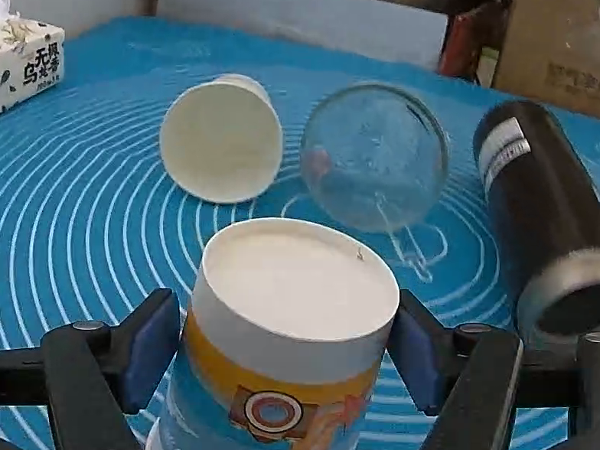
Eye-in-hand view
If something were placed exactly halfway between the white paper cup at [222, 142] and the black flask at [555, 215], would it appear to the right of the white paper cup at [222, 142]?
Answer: Yes
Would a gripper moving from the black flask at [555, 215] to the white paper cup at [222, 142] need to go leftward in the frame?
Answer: Yes
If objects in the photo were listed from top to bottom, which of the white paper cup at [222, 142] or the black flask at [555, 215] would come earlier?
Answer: The white paper cup
